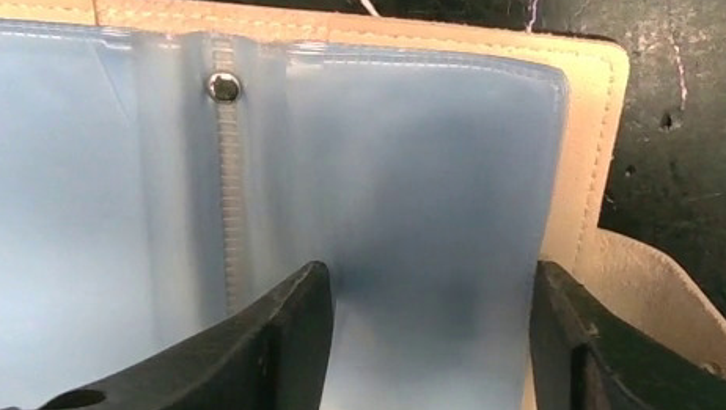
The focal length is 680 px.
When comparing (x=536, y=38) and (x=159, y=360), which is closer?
(x=159, y=360)

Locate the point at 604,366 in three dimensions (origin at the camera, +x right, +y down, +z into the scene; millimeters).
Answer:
(30, 20, 82)

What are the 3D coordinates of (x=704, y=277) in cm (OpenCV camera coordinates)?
(7.9, 1.7, 14.7)

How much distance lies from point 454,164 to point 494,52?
2.3cm

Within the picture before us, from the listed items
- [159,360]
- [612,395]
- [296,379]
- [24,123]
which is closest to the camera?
[612,395]

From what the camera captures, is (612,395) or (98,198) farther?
(98,198)

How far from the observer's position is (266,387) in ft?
0.323

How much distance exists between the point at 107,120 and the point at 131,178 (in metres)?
0.013

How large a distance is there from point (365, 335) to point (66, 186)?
7.0 centimetres

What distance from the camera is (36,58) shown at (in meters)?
0.138

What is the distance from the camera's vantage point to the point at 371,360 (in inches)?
6.29

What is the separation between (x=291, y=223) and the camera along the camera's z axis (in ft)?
0.484

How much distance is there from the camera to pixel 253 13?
13.4 centimetres

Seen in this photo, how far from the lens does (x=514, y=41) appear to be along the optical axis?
0.421 feet

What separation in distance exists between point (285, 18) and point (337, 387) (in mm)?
85

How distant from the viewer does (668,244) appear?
0.145 m

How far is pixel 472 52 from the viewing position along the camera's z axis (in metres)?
0.129

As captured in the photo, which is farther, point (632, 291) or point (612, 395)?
point (632, 291)

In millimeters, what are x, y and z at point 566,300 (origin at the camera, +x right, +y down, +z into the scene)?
(34, 16, 111)

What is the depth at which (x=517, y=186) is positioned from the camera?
137 mm

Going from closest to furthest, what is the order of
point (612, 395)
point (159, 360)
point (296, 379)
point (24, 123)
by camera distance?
point (612, 395)
point (159, 360)
point (296, 379)
point (24, 123)

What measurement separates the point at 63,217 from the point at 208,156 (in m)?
0.034
